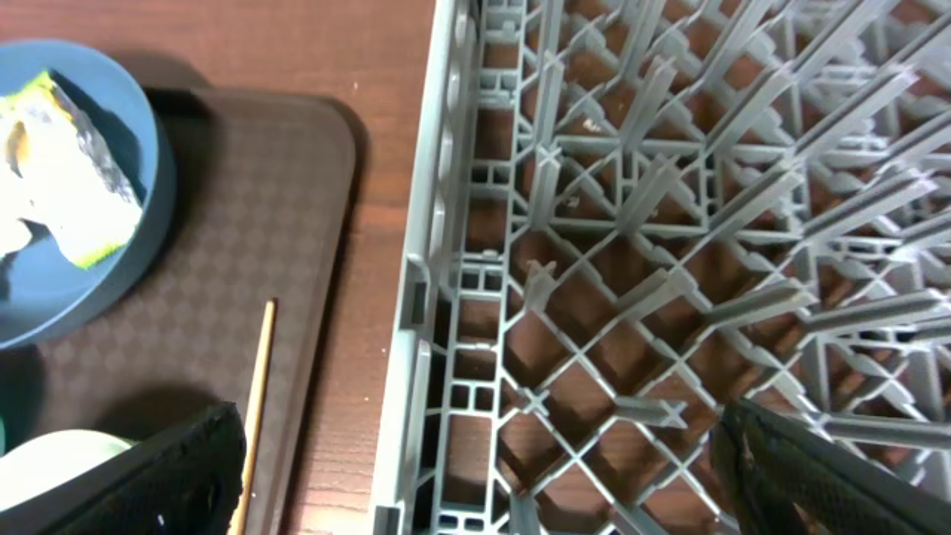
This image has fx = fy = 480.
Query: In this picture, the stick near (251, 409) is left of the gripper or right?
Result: My answer: left.
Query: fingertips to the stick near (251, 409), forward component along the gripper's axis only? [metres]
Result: 0.150 m from the fingertips.
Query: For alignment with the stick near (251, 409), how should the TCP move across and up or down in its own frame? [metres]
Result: It's 0.131 m to the left and 0.124 m down.
